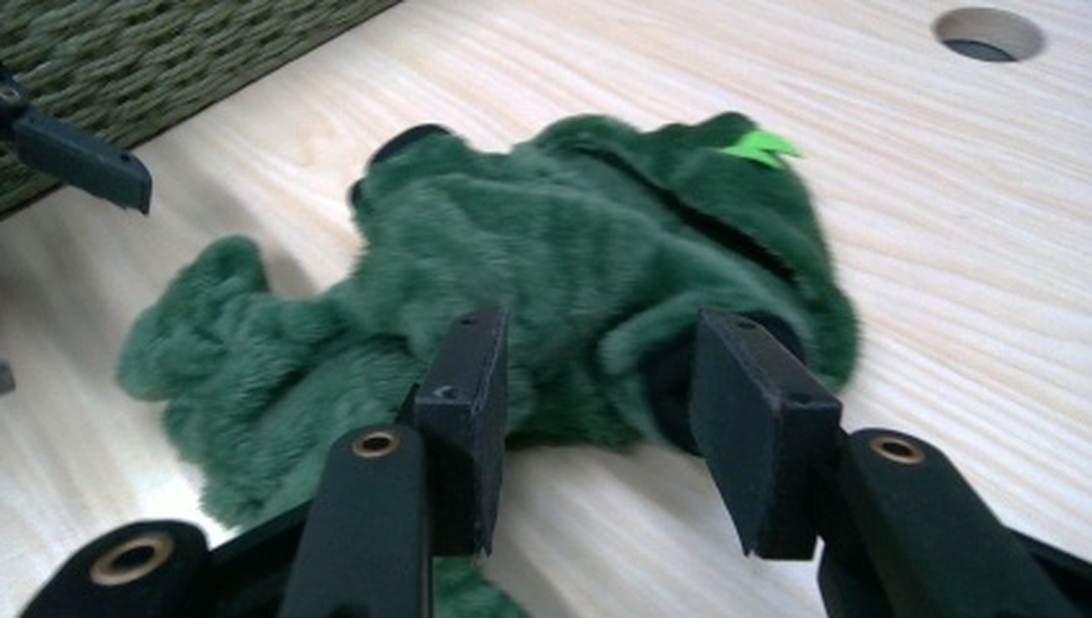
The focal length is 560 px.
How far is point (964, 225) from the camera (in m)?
0.218
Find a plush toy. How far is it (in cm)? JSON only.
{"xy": [609, 227], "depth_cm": 16.7}
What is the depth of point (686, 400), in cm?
15.9
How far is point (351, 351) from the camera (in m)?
0.170
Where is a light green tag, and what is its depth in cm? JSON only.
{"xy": [761, 145], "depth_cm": 20.0}
